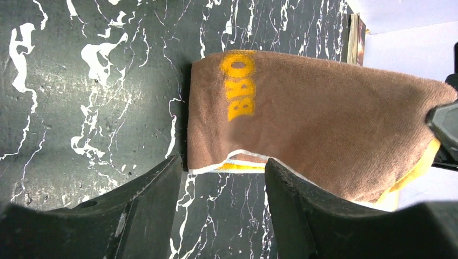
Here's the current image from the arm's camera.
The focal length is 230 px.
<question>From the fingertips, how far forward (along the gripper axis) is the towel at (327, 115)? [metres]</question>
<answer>0.073</answer>
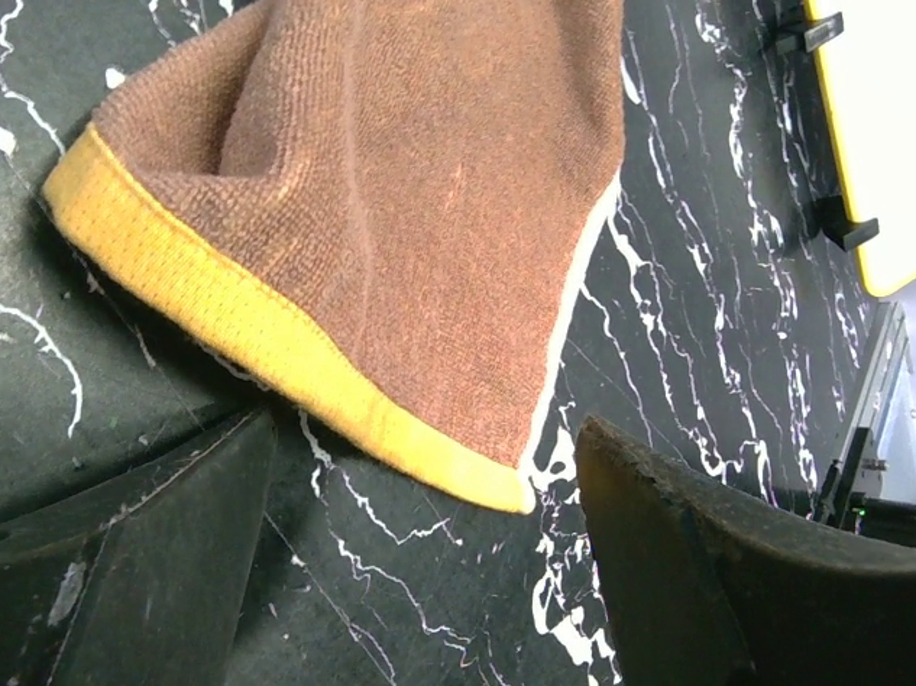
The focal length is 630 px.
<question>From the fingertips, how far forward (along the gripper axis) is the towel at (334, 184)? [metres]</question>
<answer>0.023</answer>
